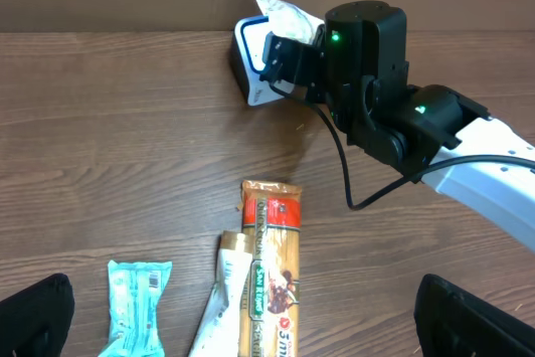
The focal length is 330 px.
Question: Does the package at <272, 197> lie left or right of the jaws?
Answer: Right

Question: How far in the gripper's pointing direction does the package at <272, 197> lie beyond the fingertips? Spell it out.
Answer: Thirty-seven centimetres

